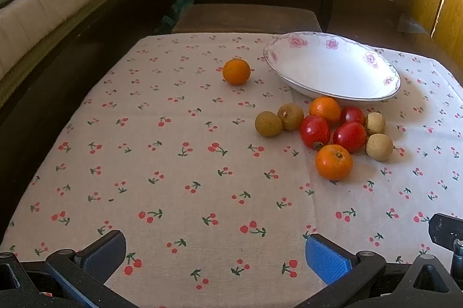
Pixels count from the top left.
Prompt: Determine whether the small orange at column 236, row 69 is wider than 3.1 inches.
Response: nope

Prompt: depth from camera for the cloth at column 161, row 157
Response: approx. 10.1 inches

